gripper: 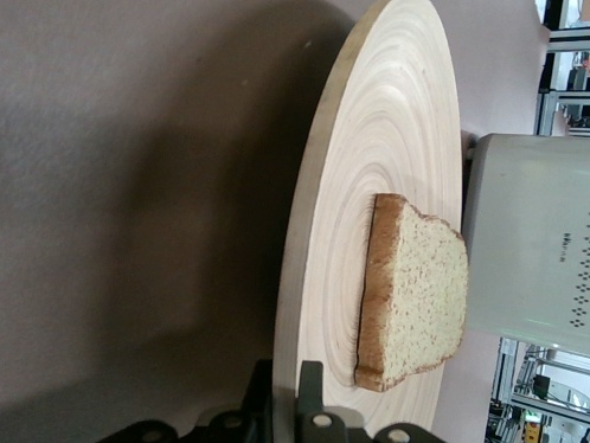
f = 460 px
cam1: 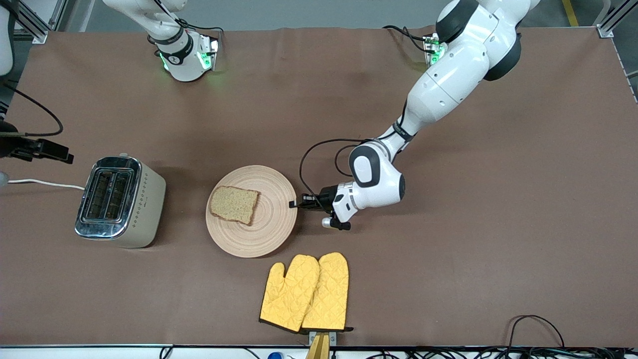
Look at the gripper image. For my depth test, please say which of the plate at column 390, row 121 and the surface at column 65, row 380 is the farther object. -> the plate at column 390, row 121
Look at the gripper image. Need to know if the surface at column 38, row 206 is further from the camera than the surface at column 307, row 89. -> no
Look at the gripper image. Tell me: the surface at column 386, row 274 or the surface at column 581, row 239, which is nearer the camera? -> the surface at column 386, row 274
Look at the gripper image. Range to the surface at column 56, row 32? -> 125 mm
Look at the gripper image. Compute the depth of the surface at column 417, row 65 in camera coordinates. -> 272 mm
